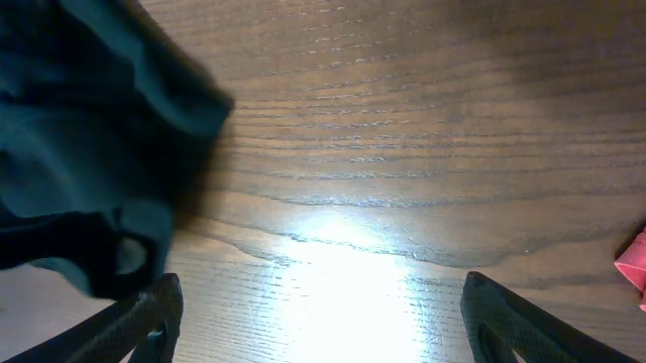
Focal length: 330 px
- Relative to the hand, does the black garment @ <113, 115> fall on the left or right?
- Left.
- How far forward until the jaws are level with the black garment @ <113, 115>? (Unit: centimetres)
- 16.9 cm.
